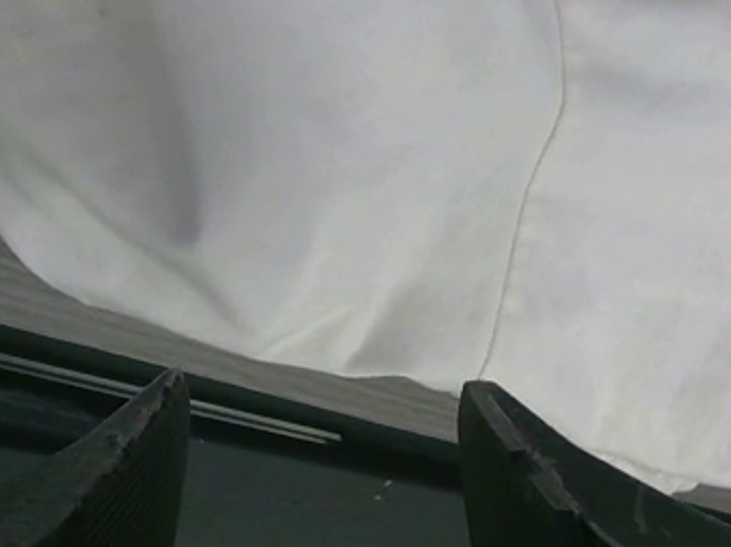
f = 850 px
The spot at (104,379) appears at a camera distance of 24.1 cm.
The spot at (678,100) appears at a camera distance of 23.4 cm.
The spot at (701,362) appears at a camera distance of 29.6 cm.
